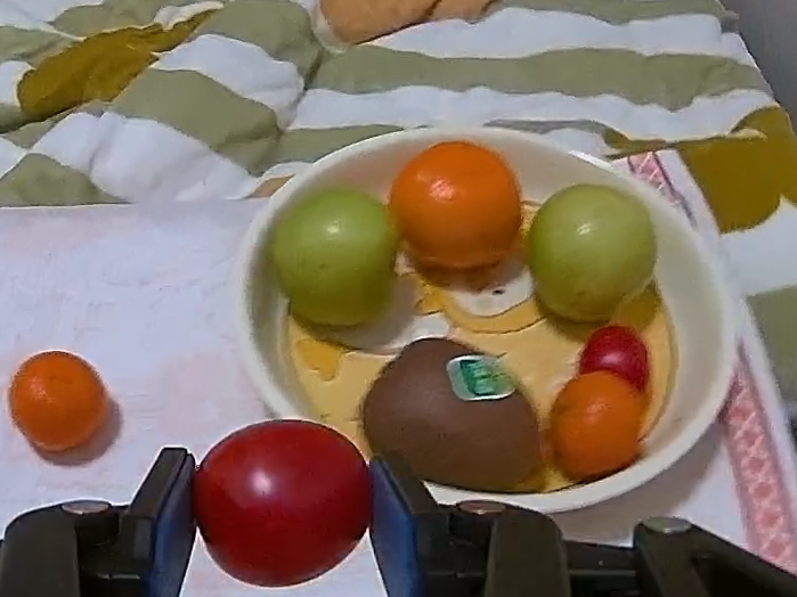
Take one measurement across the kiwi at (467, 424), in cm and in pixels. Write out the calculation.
True size ≈ 6.5 cm
Opposite edges: (375, 379), (547, 463)
Size in the image = √((547 - 375)² + (463 - 379)²) = 191 px
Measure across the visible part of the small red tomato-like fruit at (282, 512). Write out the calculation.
True size ≈ 2.7 cm
Opposite edges: (282, 420), (282, 587)
Size in the image = 587 - 420 = 167 px
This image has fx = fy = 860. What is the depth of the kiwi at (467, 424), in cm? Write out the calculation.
Depth = focal length · true size / size in the image = 860 · 6.5 / 191 = 29.3 cm
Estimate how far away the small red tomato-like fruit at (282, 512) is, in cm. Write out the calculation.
Depth = focal length · true size / size in the image = 860 · 2.7 / 167 = 13.9 cm
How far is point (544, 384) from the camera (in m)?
0.32
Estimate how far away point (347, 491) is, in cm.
13.0
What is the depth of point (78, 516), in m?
0.10
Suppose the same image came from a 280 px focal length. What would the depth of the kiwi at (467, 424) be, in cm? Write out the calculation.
Depth = focal length · true size / size in the image = 280 · 6.5 / 191 = 9.5 cm
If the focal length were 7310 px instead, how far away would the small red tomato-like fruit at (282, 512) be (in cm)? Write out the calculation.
Depth = focal length · true size / size in the image = 7310 · 2.7 / 167 = 118.2 cm
